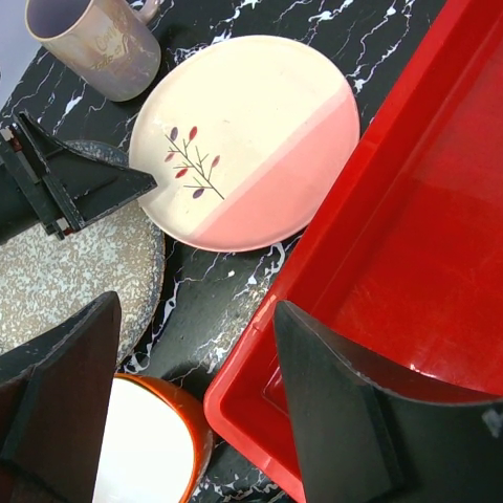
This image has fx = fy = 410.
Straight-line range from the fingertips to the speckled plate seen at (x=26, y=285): 15 inches.
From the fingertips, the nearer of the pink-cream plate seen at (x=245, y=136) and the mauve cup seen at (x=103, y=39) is the pink-cream plate.
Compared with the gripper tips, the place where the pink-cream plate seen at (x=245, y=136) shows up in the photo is higher.
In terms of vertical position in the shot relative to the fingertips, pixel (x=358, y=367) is further down.
